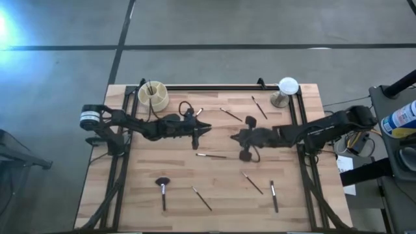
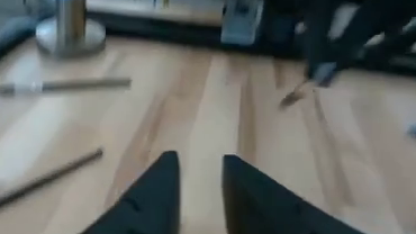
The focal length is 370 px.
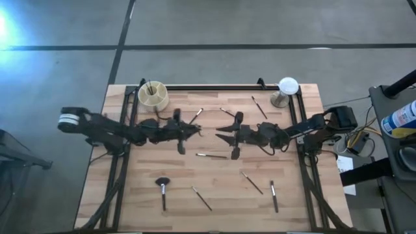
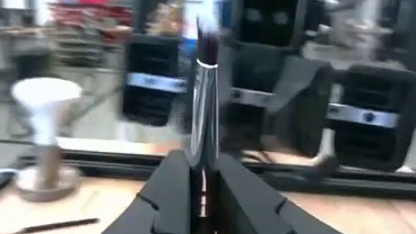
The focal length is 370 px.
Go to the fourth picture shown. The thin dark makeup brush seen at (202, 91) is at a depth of 105 millimeters.
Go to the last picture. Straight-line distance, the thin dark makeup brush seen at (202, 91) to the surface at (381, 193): 604 millimeters.
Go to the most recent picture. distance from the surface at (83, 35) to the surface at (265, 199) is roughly 4996 millimeters
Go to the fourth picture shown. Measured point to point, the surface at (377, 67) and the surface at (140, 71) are 149 millimeters apart.
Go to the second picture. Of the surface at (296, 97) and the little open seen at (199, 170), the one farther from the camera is the surface at (296, 97).
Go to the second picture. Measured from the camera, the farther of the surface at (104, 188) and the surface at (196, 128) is the surface at (196, 128).
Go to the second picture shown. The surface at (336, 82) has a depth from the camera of 504 millimeters.
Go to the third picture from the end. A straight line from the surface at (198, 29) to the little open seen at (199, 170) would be 303 millimeters long.
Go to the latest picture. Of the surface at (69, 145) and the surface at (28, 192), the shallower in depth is the surface at (28, 192).
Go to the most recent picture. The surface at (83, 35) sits 4657 millimeters from the camera.
